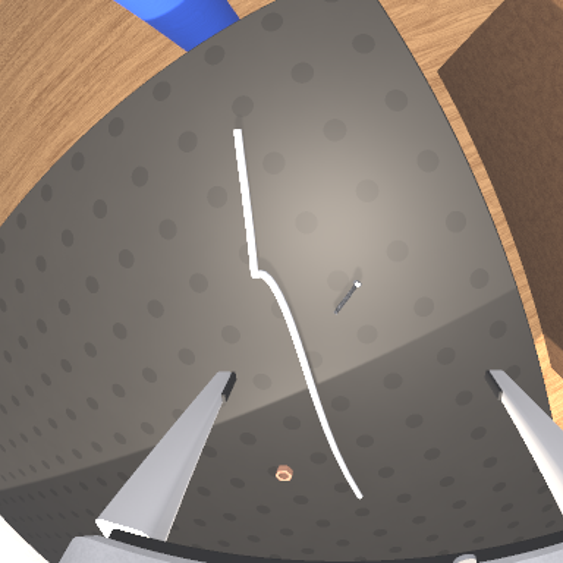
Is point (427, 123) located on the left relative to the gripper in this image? no
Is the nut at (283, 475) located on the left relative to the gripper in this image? yes
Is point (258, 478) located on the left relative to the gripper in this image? yes
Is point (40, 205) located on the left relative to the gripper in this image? yes
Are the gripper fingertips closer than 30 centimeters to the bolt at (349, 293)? yes
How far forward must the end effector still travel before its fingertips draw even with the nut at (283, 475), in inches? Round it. about 6 inches
